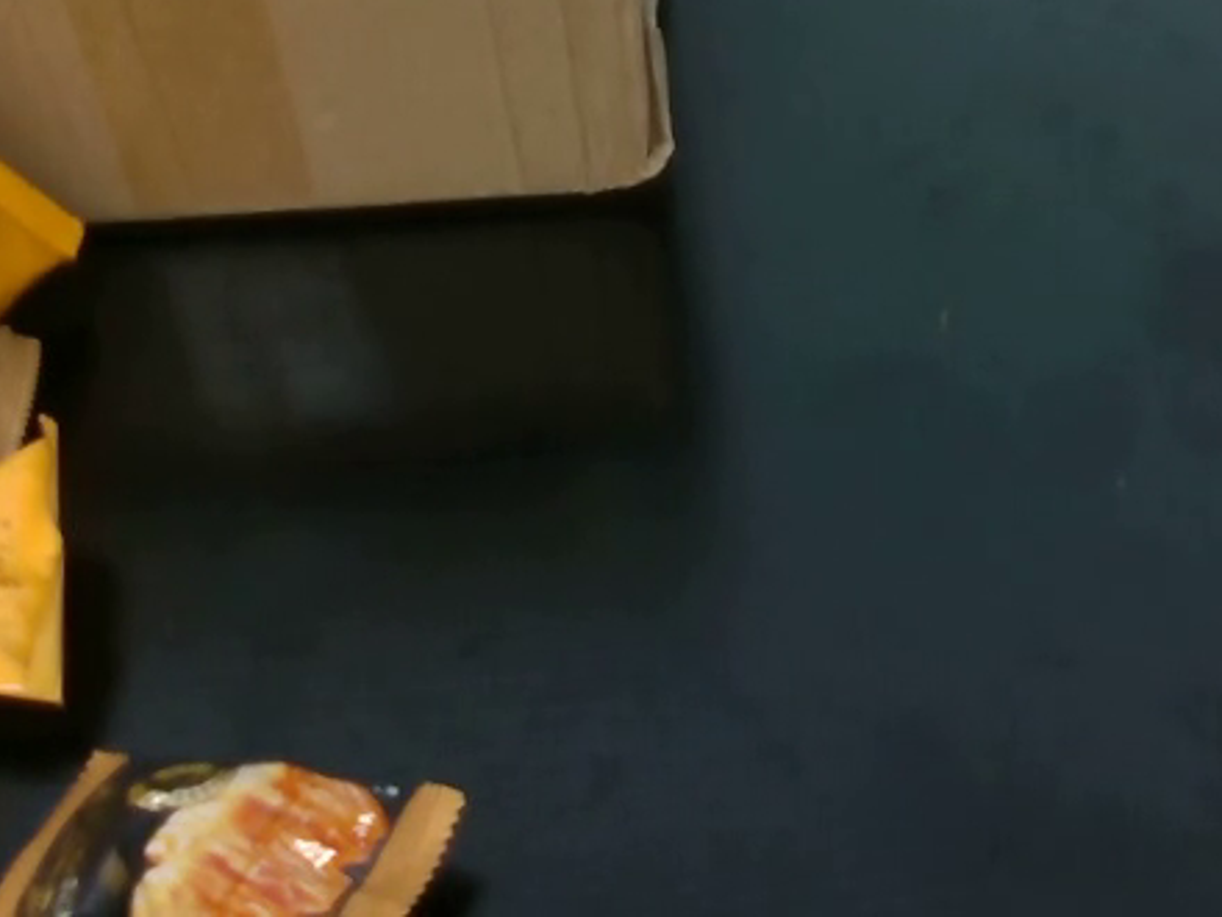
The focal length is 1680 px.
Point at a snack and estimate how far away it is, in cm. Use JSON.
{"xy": [151, 840], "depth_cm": 33.6}
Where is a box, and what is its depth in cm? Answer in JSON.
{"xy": [218, 20], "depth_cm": 45.3}
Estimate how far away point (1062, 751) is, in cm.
36.2
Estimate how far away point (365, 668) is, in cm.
38.4
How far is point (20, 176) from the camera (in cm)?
48.8
